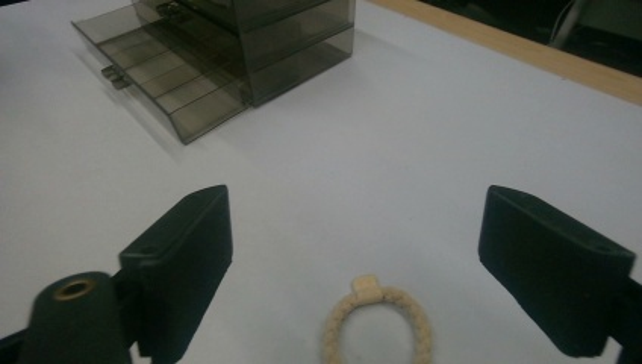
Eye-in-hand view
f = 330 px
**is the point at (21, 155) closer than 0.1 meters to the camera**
No

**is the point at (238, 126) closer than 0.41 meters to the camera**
Yes

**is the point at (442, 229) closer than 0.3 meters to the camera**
Yes

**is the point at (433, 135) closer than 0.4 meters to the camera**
Yes

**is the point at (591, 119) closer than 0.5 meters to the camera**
Yes

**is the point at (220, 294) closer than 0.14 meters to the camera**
No

